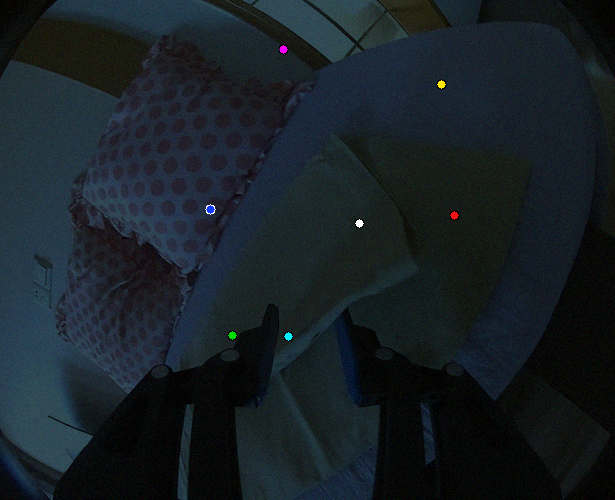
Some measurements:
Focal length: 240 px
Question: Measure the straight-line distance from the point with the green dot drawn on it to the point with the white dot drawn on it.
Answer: 17.3 centimetres

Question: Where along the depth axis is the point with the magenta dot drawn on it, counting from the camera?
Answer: 48.9 centimetres

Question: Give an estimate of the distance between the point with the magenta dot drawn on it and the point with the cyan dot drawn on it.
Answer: 71.0 centimetres

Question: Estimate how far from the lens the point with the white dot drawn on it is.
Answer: 15.8 centimetres

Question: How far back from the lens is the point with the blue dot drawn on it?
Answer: 38.6 centimetres

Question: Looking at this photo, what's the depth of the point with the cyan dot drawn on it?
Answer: 15.9 centimetres

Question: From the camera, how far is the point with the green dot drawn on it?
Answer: 23.0 centimetres

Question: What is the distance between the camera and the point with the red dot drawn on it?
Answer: 10.7 centimetres

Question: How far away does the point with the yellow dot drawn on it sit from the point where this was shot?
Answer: 13.9 centimetres

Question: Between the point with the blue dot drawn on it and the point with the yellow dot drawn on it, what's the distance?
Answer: 38.1 centimetres

